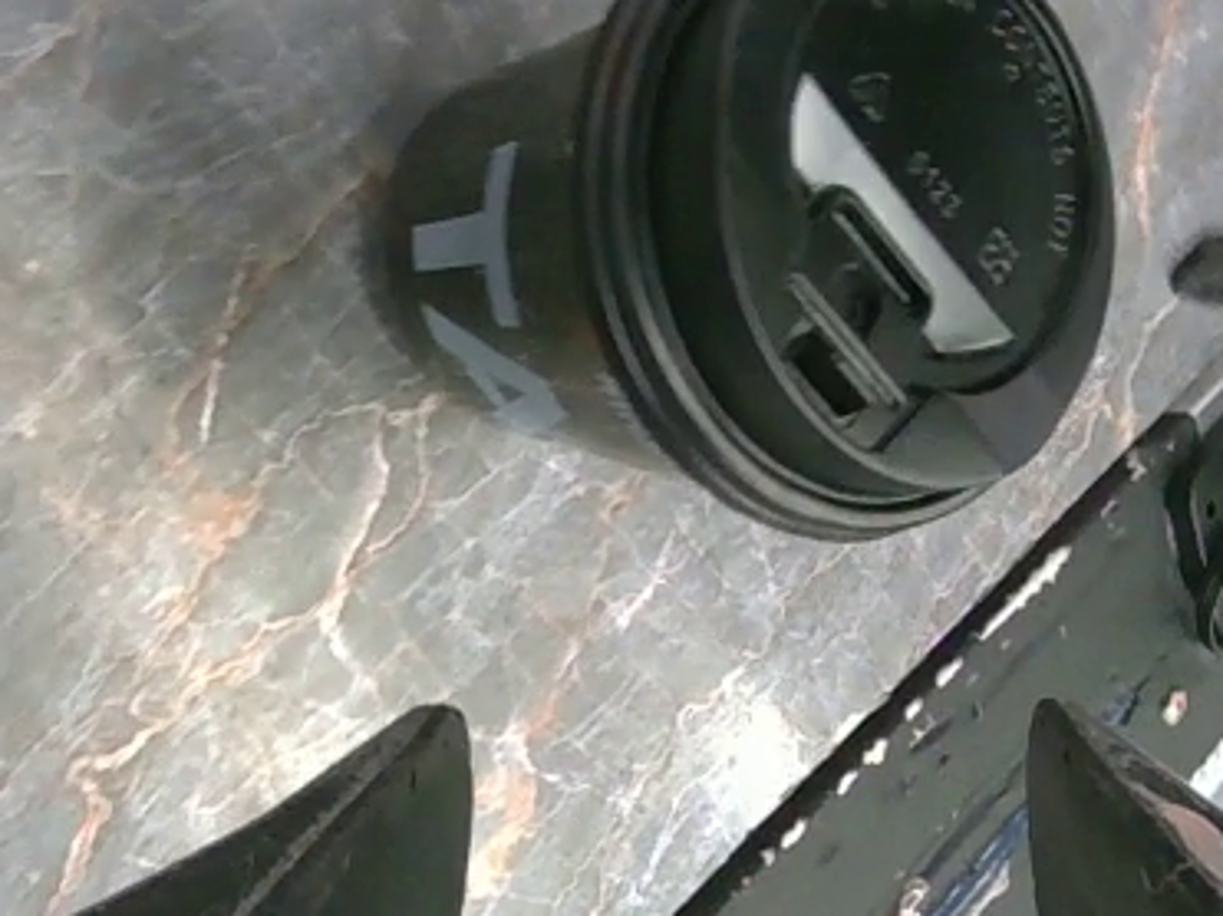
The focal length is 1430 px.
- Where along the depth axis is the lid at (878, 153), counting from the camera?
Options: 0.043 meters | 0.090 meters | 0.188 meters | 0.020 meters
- 0.188 meters
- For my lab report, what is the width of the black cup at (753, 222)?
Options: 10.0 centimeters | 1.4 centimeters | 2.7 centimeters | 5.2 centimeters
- 10.0 centimeters
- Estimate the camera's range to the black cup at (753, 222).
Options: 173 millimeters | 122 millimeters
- 173 millimeters
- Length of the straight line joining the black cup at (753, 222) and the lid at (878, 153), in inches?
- 1.0 inches.
